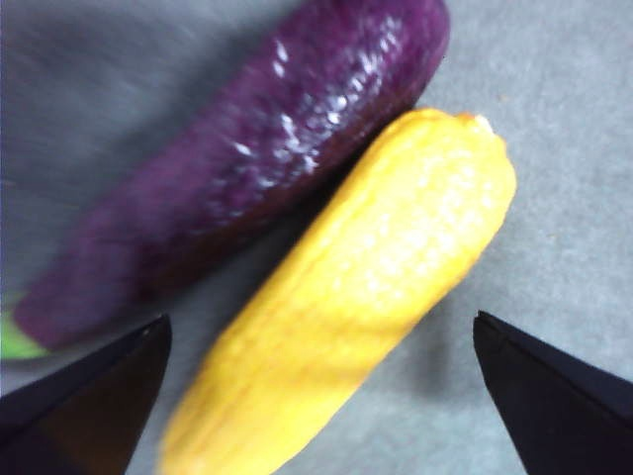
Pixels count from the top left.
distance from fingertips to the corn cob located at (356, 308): 26 mm
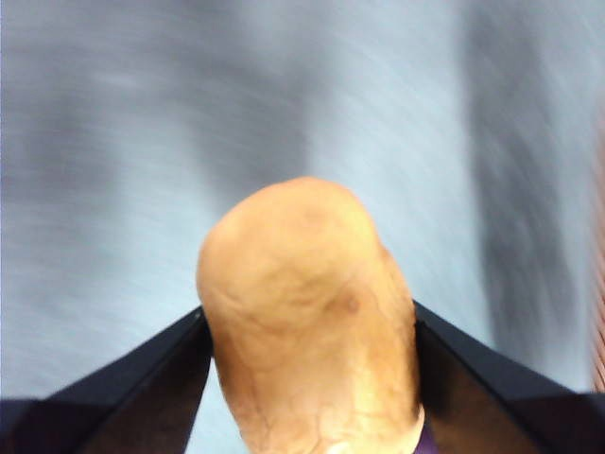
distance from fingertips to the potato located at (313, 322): 39 mm
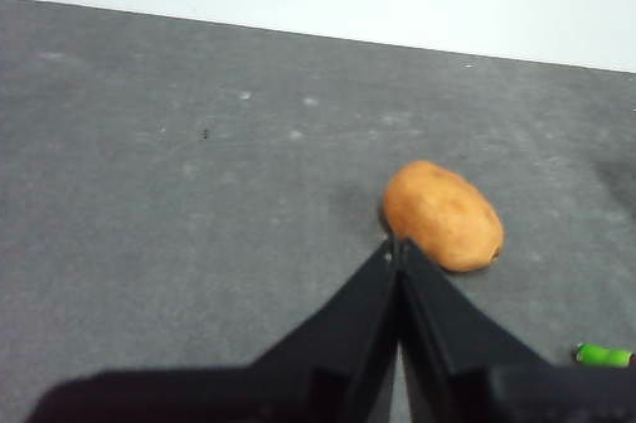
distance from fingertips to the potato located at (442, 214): 247 mm
